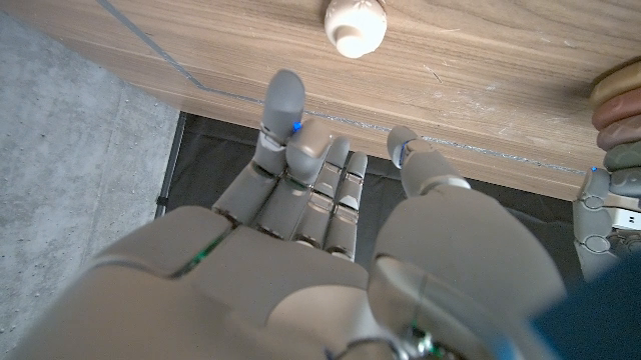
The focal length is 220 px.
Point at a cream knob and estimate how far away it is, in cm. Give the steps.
Position in the image: (355, 16)
Opposite edges: (326, 29), (386, 29)
Size in pixels = 386 − 326 = 60 px
Real size ≈ 4.7 cm
Depth = focal length × real size ÷ size in pixels = 220 × 4.7 ÷ 60 = 17.2 cm
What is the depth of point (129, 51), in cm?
35.1
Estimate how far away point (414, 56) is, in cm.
21.7
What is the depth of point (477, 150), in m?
0.429
